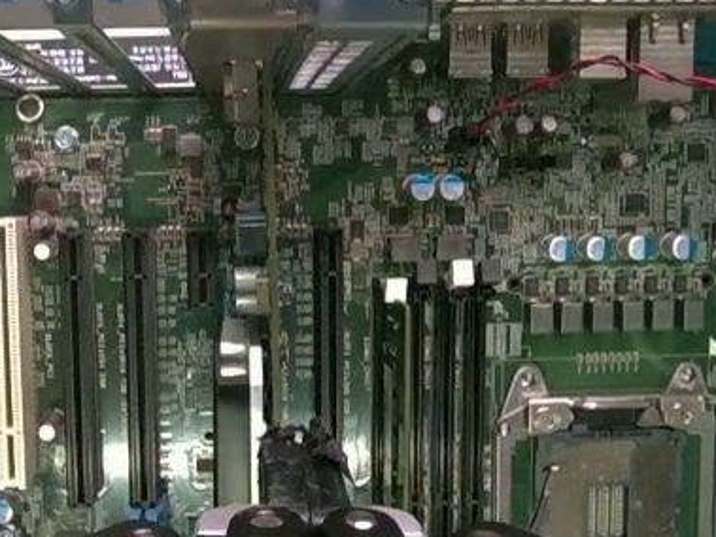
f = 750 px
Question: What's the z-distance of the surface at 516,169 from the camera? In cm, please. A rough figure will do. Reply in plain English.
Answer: The distance between the lens and the surface at 516,169 is 25 cm.

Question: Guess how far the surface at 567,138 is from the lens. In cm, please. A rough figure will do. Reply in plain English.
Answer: The estimated depth of the surface at 567,138 from the camera is 25 cm.

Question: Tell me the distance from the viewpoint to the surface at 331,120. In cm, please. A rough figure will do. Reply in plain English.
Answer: From the lens, the surface at 331,120 is about 24 cm away.

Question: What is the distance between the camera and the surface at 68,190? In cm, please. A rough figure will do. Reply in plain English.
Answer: The estimated depth of the surface at 68,190 from the camera is 23 cm.

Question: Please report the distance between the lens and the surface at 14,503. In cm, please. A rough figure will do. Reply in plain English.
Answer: Looking through the camera, the surface at 14,503 is about 23 cm away.

